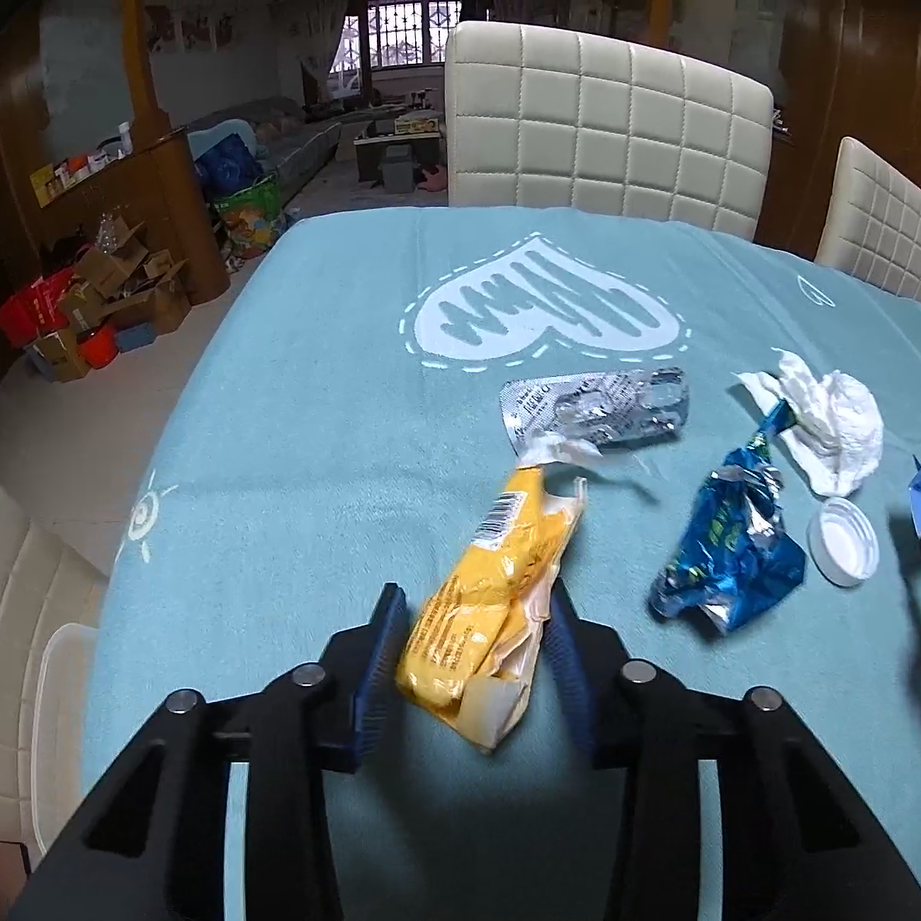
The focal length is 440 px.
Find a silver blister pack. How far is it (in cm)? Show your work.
Position in the image: (598, 415)
Edge pixels: (592, 372), (598, 450)
Size in pixels = sqrt((598 - 592)^2 + (450 - 372)^2) = 78 px
Physical size ≈ 3.0 cm
Distance from the camera = focal length * physical size / size in pixels = 440 * 3.0 / 78 = 16.9 cm
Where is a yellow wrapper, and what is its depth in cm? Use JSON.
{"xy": [495, 589], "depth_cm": 11.4}
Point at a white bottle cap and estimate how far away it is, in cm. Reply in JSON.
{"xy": [842, 540], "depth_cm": 14.0}
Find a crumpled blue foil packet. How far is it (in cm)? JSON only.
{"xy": [729, 560], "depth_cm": 11.7}
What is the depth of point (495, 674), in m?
0.107
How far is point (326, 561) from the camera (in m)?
0.144
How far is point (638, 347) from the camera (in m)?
0.214
